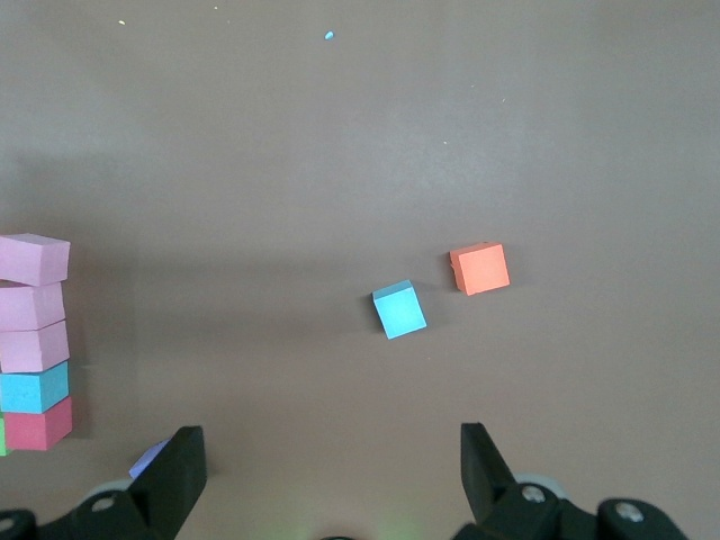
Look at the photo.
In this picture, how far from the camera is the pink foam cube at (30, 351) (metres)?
0.617

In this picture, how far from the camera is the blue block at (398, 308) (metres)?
0.612

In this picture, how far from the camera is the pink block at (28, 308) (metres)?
0.606

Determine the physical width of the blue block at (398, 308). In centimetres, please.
5.8

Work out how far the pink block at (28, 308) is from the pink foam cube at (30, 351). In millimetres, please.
63

